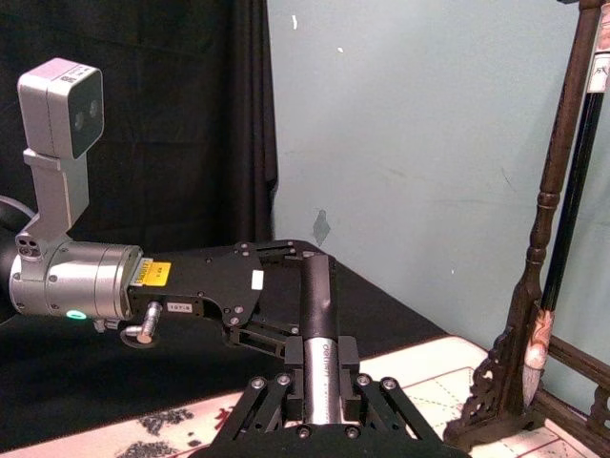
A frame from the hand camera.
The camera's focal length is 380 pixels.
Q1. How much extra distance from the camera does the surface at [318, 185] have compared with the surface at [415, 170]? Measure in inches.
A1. 9.8 in

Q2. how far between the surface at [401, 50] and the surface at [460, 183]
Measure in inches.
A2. 8.2 in

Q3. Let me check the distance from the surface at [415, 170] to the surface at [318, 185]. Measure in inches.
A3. 10.9 in

